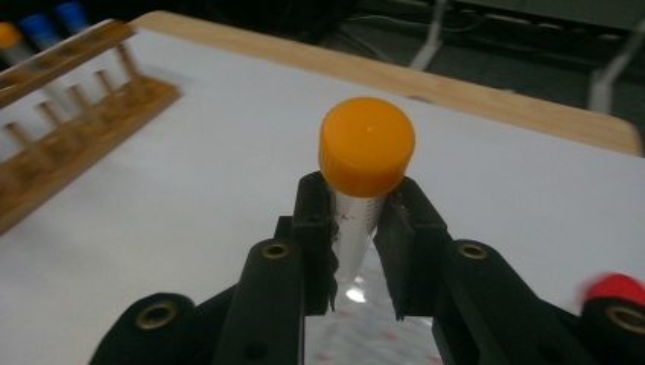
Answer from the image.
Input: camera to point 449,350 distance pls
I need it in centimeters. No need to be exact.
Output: 7 cm.
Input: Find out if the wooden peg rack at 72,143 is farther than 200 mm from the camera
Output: Yes.
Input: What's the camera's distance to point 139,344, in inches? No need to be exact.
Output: 2 in.
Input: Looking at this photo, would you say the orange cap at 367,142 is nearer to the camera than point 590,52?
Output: Yes.
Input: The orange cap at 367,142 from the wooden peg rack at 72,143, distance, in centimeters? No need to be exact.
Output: 38 cm.
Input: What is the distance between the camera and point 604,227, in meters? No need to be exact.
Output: 0.29 m.
